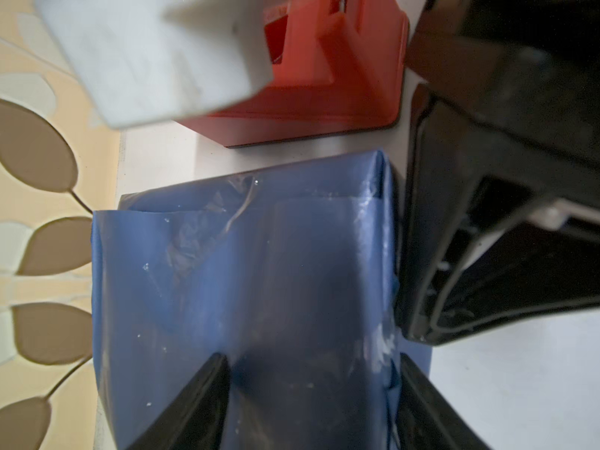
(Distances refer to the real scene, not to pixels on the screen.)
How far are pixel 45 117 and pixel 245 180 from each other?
0.417m

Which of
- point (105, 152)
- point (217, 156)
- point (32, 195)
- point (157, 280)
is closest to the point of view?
point (157, 280)

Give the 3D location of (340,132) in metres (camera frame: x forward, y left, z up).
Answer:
(0.161, -0.027, 0.056)

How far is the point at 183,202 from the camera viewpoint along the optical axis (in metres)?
0.121

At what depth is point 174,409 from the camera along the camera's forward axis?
0.069 meters

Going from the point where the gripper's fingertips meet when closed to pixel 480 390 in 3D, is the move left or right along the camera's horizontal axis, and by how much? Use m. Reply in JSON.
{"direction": "right", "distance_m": 0.076}

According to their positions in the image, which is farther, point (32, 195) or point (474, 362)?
point (32, 195)

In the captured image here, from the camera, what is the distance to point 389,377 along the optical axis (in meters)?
0.075

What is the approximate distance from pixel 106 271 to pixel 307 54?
6.13 inches

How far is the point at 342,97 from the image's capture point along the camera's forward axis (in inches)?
4.88

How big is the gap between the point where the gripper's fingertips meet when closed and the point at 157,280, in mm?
83

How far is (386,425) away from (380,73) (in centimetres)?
12.9

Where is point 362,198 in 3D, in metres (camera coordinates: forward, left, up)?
(0.079, -0.020, 0.008)

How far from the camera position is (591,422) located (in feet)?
0.288

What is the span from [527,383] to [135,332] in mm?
179

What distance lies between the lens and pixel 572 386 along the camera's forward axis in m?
0.092

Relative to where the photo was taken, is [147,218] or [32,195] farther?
[32,195]

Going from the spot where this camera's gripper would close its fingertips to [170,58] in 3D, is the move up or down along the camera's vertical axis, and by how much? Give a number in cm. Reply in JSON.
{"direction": "up", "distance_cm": 8.0}

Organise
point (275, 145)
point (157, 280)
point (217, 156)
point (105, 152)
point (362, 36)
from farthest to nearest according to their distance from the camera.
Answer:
point (105, 152), point (217, 156), point (275, 145), point (157, 280), point (362, 36)

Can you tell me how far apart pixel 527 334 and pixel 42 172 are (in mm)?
502

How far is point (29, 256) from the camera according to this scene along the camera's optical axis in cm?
32.2

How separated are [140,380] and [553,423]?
0.178m

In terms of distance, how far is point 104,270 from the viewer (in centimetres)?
15.2

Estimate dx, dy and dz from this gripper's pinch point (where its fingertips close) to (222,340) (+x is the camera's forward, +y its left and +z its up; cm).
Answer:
(0.6, 3.4, 0.7)

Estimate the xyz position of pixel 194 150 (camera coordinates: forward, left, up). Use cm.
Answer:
(26.3, 10.8, 7.1)

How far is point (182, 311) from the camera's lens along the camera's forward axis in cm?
11.5
